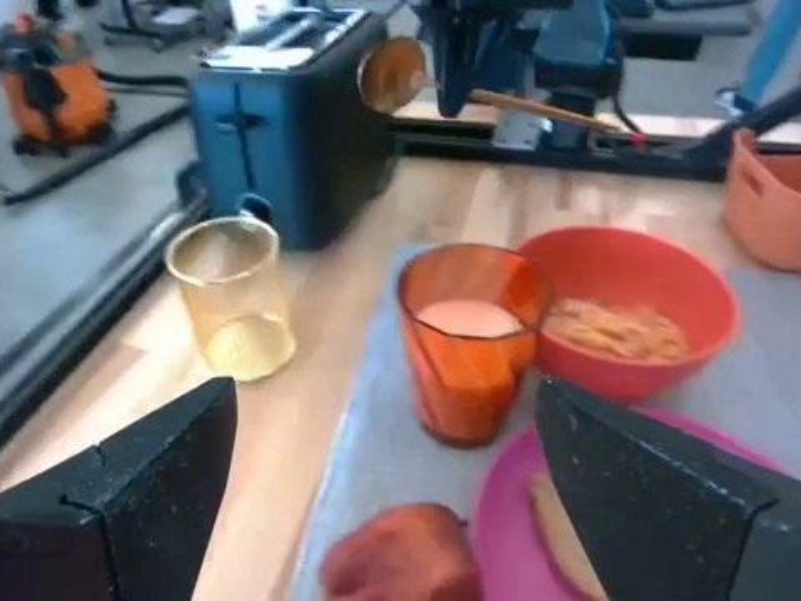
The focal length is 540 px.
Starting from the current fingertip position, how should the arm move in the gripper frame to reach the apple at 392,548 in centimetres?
right by 1.5 cm, down by 14.0 cm, forward by 10.5 cm
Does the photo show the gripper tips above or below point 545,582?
above
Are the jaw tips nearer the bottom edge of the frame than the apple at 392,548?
no
